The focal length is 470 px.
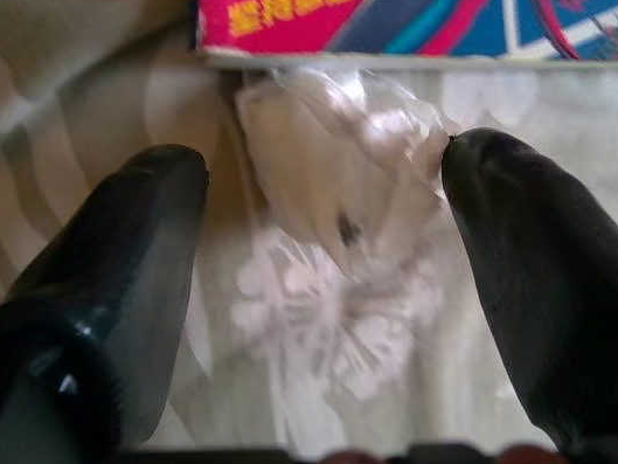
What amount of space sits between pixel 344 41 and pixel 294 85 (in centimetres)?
1.5

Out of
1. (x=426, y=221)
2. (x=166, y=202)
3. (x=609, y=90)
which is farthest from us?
(x=609, y=90)

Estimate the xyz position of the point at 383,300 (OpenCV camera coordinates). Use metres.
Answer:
(0.021, 0.019, 0.129)

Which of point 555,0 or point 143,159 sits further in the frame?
point 555,0

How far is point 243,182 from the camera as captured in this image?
116mm

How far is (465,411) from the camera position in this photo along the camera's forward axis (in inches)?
5.46

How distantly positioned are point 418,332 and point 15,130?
112 mm

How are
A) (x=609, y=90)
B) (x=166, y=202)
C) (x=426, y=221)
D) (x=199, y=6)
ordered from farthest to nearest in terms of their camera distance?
(x=609, y=90) → (x=426, y=221) → (x=199, y=6) → (x=166, y=202)

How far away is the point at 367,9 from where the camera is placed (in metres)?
0.101

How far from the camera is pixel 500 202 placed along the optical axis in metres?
0.075

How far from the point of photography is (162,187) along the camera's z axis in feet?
0.241

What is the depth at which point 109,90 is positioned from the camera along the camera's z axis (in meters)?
0.107

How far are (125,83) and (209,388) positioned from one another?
7.6cm

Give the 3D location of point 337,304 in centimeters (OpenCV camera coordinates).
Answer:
(0.7, 2.0, 12.6)

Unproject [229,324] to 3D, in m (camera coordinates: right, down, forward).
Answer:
(-0.020, 0.023, 0.119)

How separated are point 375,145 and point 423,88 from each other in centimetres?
3.3

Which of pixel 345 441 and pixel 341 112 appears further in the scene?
pixel 345 441

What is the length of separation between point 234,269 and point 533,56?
9.3 centimetres

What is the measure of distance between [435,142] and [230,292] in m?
0.062

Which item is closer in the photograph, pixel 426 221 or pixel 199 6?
pixel 199 6

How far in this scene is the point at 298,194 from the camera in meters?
0.103

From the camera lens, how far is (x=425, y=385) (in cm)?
13.4

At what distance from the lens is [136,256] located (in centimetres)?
6.2
